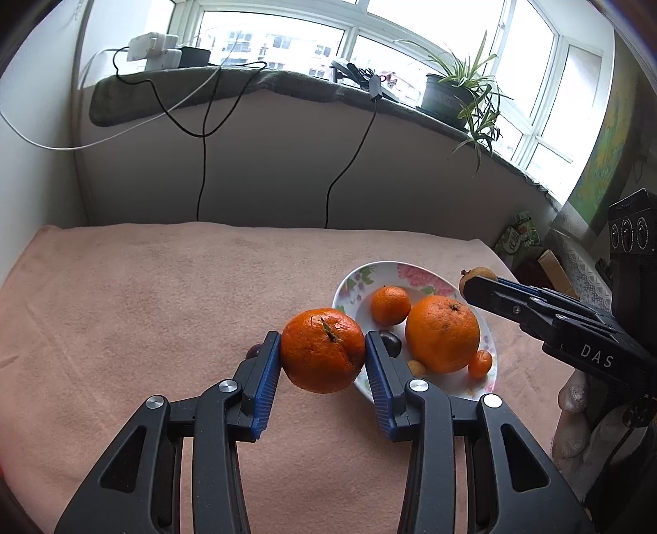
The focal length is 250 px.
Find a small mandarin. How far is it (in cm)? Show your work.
Location: (390, 304)
Edges: (371, 313), (409, 297)
Size in pixels = sqrt((409 - 371)**2 + (313 - 297)**2) = 41 px
Actual size ~ 3.8 cm
Depth = focal length * actual size / size in pixels = 250 * 3.8 / 41 = 23.2 cm
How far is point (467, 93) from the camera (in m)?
0.354
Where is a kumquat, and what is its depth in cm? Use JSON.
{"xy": [481, 364], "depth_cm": 18.4}
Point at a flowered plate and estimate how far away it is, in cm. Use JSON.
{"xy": [411, 273], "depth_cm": 27.2}
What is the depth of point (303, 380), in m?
0.102
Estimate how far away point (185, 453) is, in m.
0.115
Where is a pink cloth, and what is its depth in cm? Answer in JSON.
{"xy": [144, 308], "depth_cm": 18.4}
